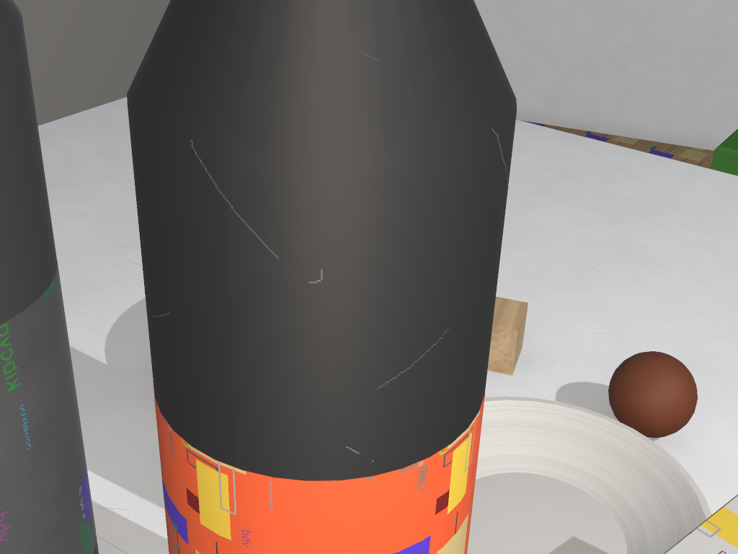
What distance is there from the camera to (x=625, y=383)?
1.540 feet

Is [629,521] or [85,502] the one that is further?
[629,521]

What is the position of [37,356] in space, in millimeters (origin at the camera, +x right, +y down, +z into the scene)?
(-100, 24, 290)

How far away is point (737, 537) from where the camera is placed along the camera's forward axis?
0.317 metres

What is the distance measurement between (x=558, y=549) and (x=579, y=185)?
40.6 centimetres

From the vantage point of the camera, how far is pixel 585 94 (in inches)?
108.29

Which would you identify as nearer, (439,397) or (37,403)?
(439,397)

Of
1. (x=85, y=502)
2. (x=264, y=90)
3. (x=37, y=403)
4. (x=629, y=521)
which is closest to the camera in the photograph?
(x=264, y=90)

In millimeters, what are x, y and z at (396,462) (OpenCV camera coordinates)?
(6, 43, 223)

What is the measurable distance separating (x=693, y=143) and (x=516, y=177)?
2.111 metres

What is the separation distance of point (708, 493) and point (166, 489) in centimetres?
29.3

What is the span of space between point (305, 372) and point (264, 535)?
0.163 feet

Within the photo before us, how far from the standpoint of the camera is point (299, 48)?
18.1 centimetres

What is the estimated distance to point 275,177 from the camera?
7.23 inches

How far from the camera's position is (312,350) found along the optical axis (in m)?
0.202

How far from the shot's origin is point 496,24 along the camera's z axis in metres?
2.750

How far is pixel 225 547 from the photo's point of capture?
0.779 feet
